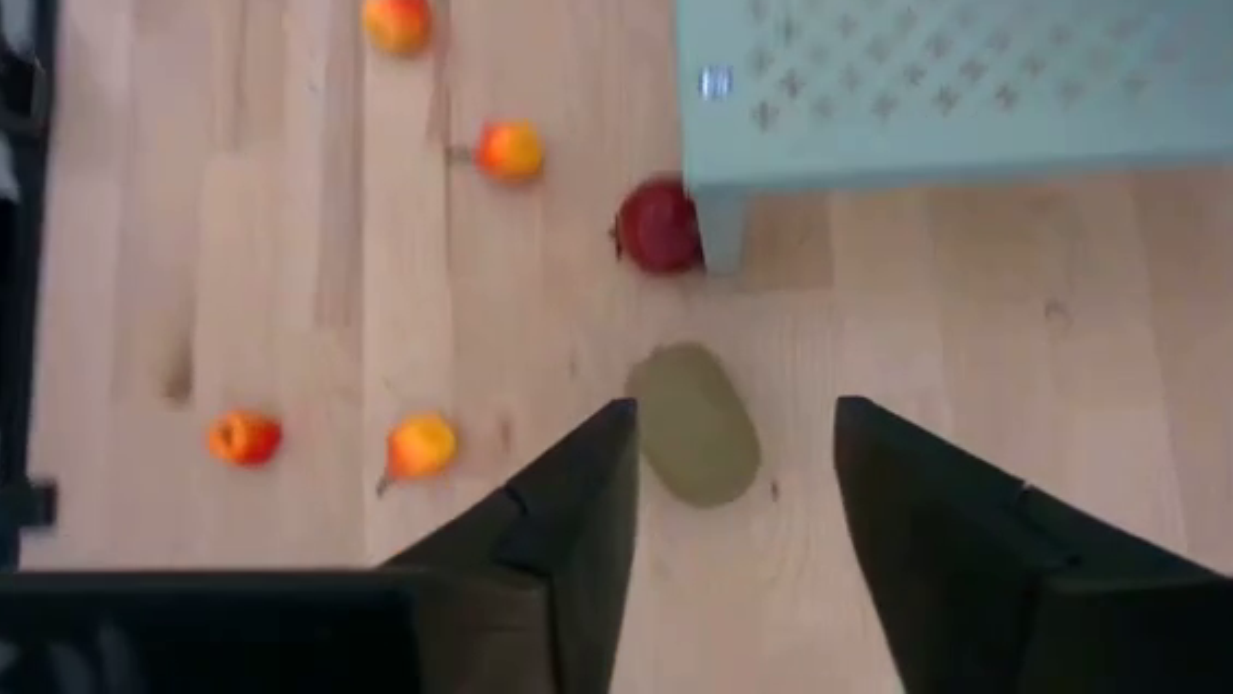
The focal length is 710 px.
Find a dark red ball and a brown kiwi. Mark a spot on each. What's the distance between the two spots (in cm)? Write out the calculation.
Dark red ball: pixel (662, 228), depth: about 31.0 cm
Brown kiwi: pixel (695, 424), depth: about 29.7 cm
Difference in the image plane: about 8.5 cm
Depth difference = 31.0 - 29.7 = 1.3 cm
Distance = sqrt(difference in the image plane^2 + depth difference^2) = sqrt(8.5^2 + 1.3^2) = 8.6 cm
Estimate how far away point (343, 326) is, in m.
0.358
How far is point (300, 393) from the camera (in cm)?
35.5
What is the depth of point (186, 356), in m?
0.364
